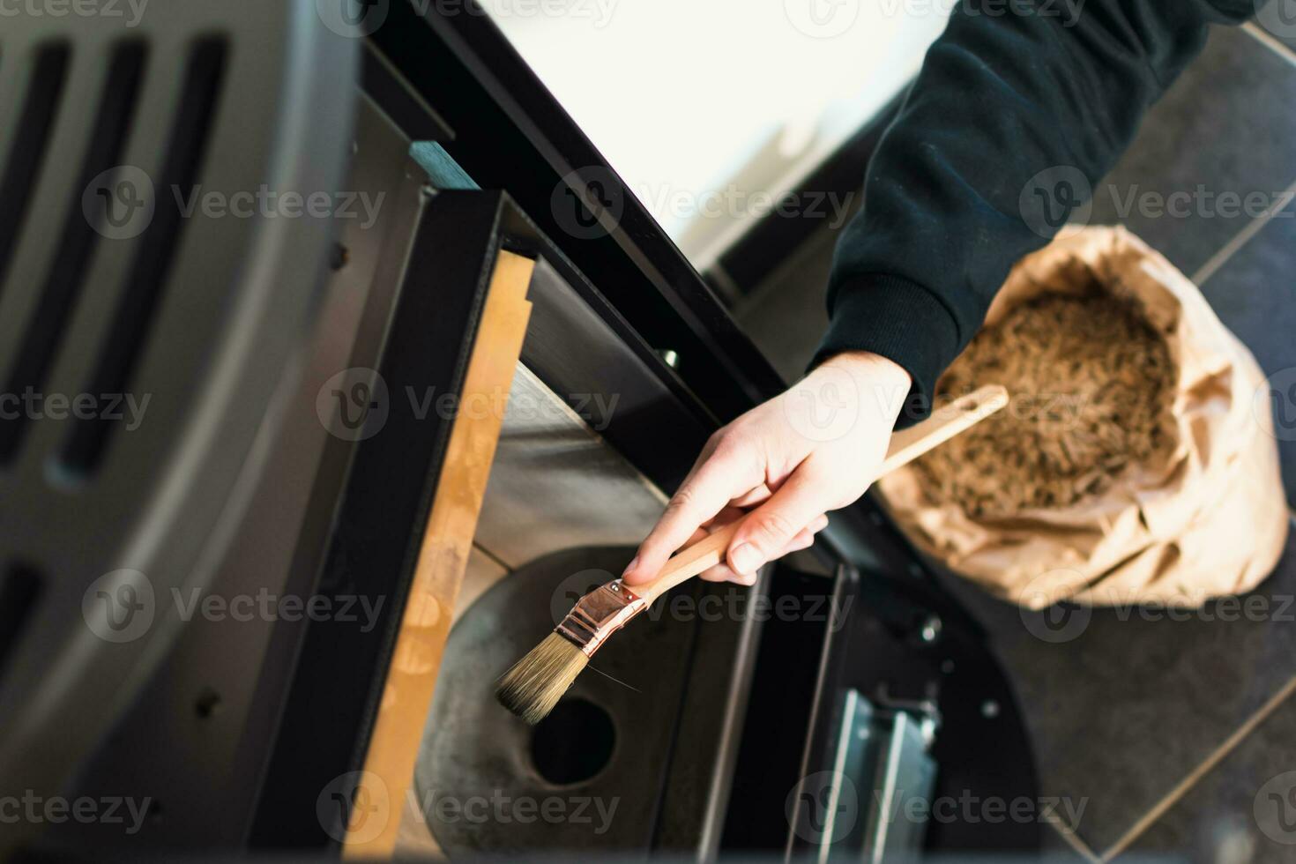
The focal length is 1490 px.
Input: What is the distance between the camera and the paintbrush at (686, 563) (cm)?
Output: about 73.6 centimeters
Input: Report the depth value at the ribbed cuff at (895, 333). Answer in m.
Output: about 0.835 meters
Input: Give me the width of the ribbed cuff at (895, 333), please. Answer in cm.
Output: about 8.0 centimeters
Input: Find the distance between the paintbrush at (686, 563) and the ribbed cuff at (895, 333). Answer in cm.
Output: about 19.7 centimeters
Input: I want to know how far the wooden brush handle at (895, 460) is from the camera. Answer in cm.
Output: about 83.5 centimeters
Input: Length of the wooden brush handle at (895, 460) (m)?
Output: about 0.241 meters
